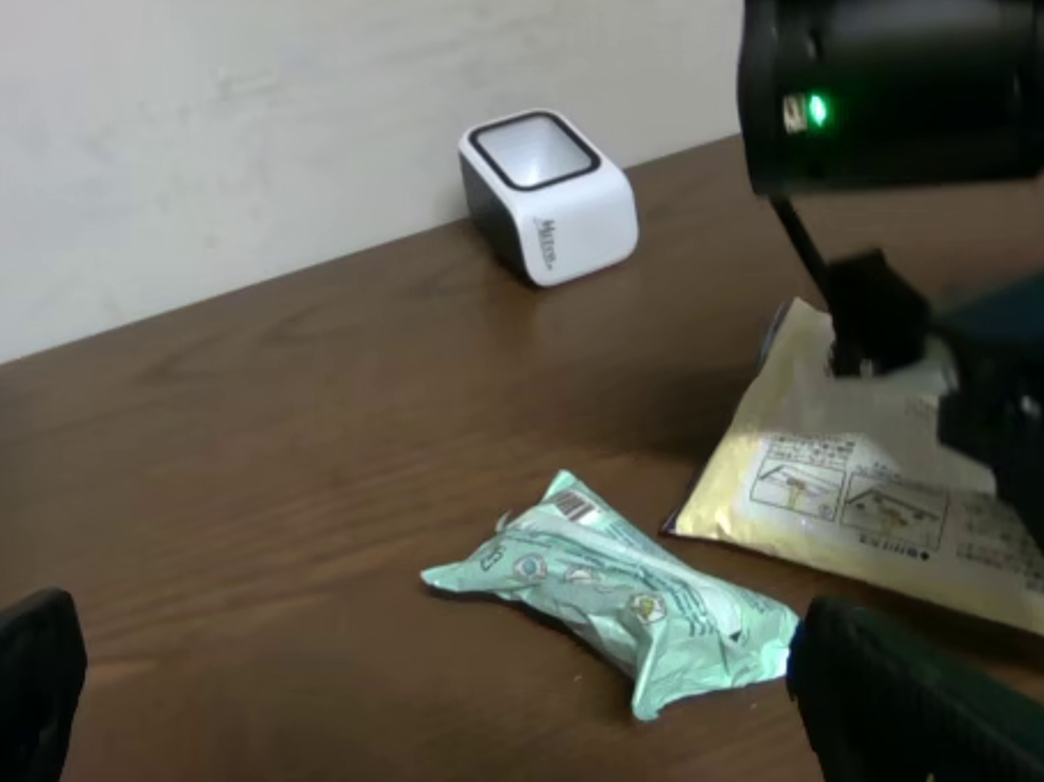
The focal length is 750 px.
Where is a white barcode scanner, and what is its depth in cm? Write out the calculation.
Pixel: (550, 198)
Opposite edges: (475, 219), (621, 170)
Size in pixels = √((621 − 475)² + (219 − 170)²) = 154 px
Physical size ≈ 10.7 cm
Depth = focal length × physical size ÷ size in pixels = 750 × 10.7 ÷ 154 = 52.1 cm
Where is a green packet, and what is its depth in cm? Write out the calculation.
Pixel: (693, 633)
Opposite edges: (497, 530), (746, 683)
Size in pixels = √((746 − 497)² + (683 − 530)²) = 292 px
Physical size ≈ 10.0 cm
Depth = focal length × physical size ÷ size in pixels = 750 × 10.0 ÷ 292 = 25.7 cm
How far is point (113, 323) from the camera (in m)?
0.57
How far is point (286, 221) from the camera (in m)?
0.58
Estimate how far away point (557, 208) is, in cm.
47.5
